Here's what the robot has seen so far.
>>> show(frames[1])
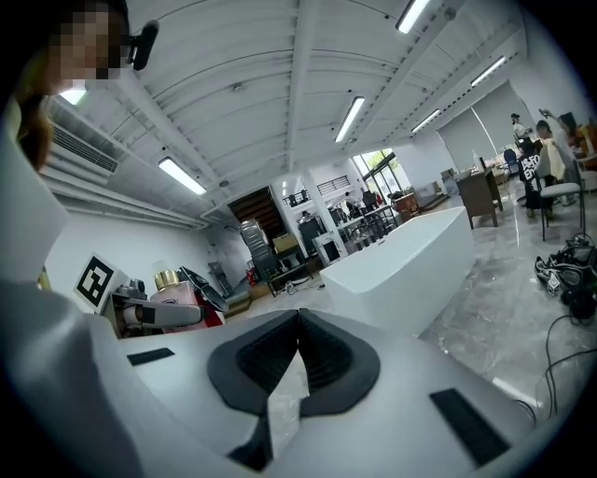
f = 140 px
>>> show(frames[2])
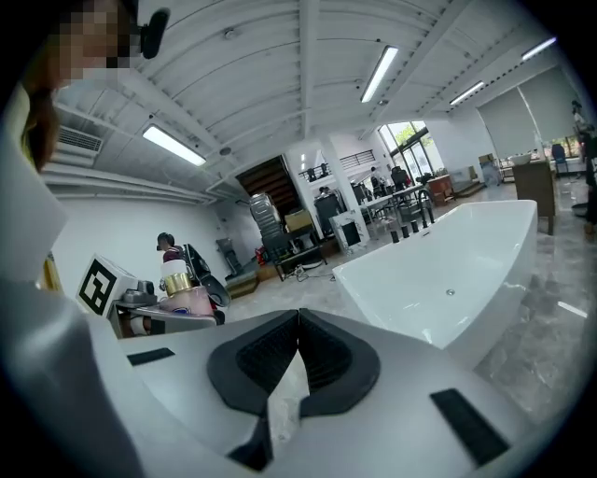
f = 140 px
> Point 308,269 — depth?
2.73 metres.
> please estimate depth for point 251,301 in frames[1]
I'd estimate 3.18 metres.
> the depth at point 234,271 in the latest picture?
3.57 metres, roughly.
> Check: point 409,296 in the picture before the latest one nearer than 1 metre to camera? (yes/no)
Yes
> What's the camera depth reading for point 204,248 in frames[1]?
It's about 3.88 metres away.
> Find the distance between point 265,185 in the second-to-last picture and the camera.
It's 3.47 metres away.
